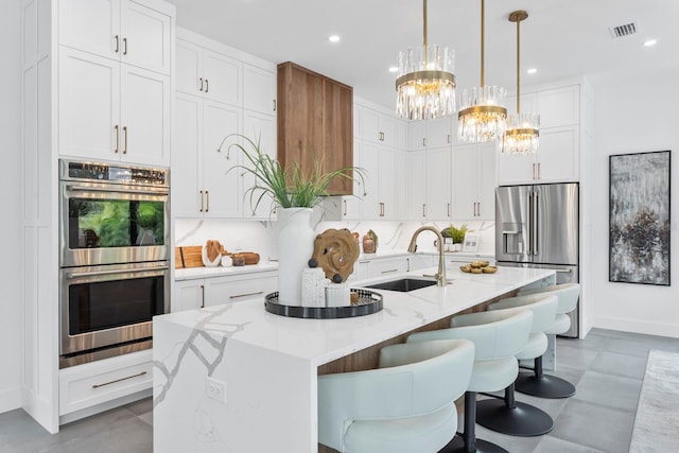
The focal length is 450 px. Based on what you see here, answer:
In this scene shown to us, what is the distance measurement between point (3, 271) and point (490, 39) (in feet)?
14.0

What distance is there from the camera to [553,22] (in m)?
3.67

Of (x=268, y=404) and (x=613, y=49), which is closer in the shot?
(x=268, y=404)

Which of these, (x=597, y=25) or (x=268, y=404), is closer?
(x=268, y=404)

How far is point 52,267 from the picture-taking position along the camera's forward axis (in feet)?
9.18

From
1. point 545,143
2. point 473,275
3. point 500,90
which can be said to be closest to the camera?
point 500,90

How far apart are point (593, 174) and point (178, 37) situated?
4.85 m

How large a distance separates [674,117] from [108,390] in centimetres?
611

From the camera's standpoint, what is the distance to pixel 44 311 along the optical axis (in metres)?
2.90

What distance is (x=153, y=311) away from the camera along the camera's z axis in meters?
3.35

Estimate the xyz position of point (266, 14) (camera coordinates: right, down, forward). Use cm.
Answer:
(-58, -169, 357)

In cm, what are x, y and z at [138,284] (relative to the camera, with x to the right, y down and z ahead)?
(-145, 42, 324)

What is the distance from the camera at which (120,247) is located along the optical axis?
3133 millimetres

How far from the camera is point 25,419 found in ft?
9.85

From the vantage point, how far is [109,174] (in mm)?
3072

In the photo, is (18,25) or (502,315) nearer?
(502,315)

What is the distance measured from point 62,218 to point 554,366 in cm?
395

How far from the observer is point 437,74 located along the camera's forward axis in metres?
2.37

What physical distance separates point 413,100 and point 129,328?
248cm

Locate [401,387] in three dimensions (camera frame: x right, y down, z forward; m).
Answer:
(0.21, 0.53, 1.49)

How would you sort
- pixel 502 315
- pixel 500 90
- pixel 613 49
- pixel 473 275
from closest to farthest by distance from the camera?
pixel 502 315
pixel 500 90
pixel 473 275
pixel 613 49

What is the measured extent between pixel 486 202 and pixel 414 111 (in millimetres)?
3796

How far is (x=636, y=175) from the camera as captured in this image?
17.0 feet
